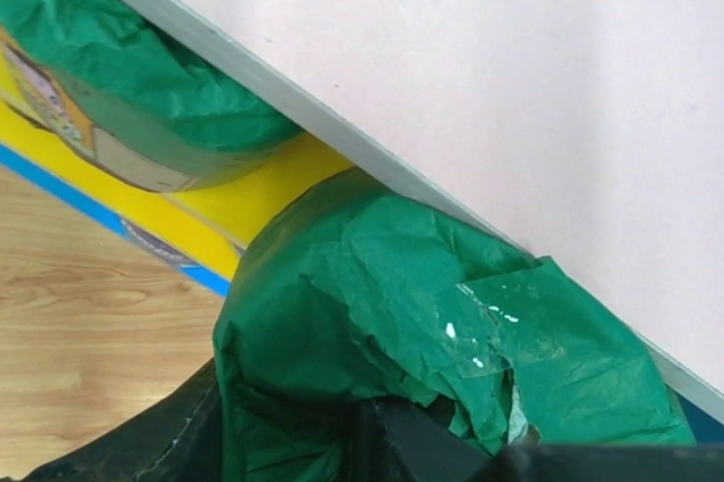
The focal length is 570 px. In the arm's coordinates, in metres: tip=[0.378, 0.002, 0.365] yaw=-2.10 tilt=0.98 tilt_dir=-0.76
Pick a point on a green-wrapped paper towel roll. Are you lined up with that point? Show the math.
Green-wrapped paper towel roll: pixel (385, 302)
Where the gripper would land, going straight down: (297, 364)
Offset right in the image ≈ 0.004 m
Offset up in the image ≈ 0.014 m
Image right, in the arm's axes = (cos(yaw), sin(yaw)) = (cos(-2.10), sin(-2.10)) = (-0.505, -0.863)
Image up, in the arm's axes = (-sin(yaw), cos(yaw)) = (0.863, -0.505)
Move = offset right × image right + offset up × image up = 0.004 × (-0.505, -0.863) + 0.014 × (0.863, -0.505) = (0.010, -0.011) m
Target = tip + move = (0.378, 0.002) + (0.010, -0.011) = (0.388, -0.009) m
Length of the move = √(0.010² + (-0.011)²) = 0.015 m
Lined up (within 0.02 m)? 0.015 < 0.02, so yes
